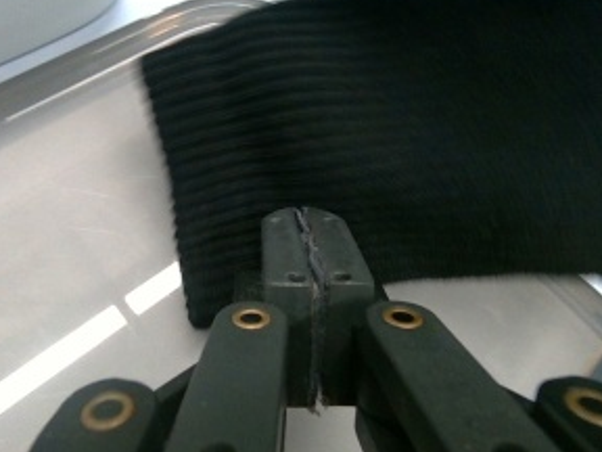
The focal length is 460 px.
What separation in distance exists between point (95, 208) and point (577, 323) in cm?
13.7

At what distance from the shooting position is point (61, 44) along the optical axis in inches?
5.25

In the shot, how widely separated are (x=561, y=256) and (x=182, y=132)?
91 mm

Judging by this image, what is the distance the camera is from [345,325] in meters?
0.076

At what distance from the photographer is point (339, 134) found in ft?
0.321

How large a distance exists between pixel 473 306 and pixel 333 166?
0.205ft

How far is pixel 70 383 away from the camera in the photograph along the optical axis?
0.321 ft

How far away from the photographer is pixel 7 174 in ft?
0.373

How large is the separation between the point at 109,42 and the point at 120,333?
0.299ft

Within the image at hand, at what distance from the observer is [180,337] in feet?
0.352

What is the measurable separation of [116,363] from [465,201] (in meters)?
0.087

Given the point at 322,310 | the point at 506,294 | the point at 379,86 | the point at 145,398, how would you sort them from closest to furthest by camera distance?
the point at 145,398, the point at 322,310, the point at 379,86, the point at 506,294

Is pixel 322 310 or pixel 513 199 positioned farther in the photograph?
pixel 513 199

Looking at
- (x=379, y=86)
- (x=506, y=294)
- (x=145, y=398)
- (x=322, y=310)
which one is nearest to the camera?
(x=145, y=398)

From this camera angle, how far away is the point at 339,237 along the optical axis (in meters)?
0.089

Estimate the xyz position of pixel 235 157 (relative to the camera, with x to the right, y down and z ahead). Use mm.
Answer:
(-15, -15, 100)

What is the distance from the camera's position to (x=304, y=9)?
0.104 metres

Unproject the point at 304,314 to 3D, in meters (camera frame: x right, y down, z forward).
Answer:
(0.000, 0.015, 0.076)

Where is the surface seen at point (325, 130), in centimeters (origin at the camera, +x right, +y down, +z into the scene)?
(0.5, -2.0, 9.7)

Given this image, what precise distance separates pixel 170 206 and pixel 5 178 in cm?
4.5

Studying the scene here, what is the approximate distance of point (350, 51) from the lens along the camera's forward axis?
10.3 cm

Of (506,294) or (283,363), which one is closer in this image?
(283,363)
